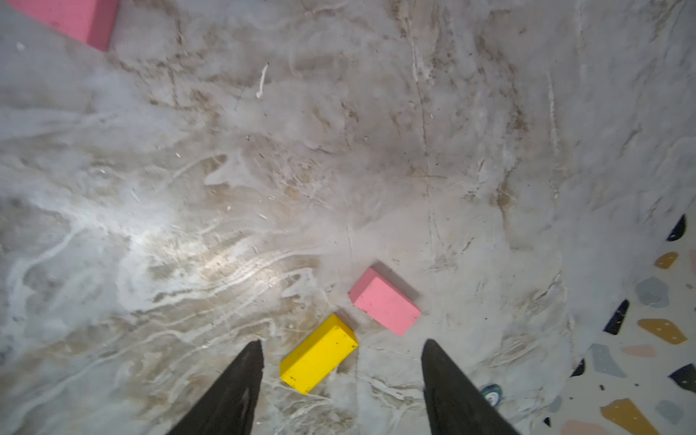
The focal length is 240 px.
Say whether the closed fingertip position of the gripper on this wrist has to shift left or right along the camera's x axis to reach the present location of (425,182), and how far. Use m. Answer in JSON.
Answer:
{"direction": "right", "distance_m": 0.065}

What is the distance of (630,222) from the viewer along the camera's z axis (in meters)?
0.28

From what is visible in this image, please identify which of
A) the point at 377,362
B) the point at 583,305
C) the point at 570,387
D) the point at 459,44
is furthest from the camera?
the point at 570,387

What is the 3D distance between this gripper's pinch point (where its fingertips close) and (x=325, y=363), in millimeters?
123

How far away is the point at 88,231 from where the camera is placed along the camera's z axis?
0.477 ft

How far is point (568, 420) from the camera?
0.38m

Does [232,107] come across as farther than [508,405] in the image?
No

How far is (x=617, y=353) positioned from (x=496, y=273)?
1.043ft

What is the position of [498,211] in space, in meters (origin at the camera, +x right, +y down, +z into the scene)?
(0.143, -0.004, 0.223)

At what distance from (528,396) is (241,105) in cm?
45.6

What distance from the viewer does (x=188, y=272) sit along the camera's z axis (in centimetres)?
16.6

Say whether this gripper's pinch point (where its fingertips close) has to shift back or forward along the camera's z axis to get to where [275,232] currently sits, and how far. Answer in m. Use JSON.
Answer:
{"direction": "forward", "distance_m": 0.080}

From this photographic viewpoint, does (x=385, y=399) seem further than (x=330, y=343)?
Yes

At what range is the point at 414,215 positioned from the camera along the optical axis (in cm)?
20.1

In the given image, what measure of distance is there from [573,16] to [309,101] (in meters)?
0.22

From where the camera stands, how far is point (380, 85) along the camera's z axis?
0.17 meters

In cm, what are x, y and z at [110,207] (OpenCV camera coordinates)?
(-13.8, -0.4, 14.5)

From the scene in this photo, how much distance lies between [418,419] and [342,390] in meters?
0.11

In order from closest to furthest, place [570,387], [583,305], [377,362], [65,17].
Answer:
1. [65,17]
2. [377,362]
3. [583,305]
4. [570,387]

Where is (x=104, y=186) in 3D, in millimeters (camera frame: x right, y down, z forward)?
(-138, -16, 141)

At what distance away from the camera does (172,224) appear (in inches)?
6.14

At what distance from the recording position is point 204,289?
173 millimetres

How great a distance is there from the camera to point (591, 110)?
21.9 centimetres

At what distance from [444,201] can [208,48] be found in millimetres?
190

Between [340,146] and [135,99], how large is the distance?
11.9 centimetres

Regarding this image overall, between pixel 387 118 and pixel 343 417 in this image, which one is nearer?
pixel 387 118

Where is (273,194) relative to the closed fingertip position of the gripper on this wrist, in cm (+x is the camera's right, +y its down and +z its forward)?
(-4.8, -6.4, 7.2)
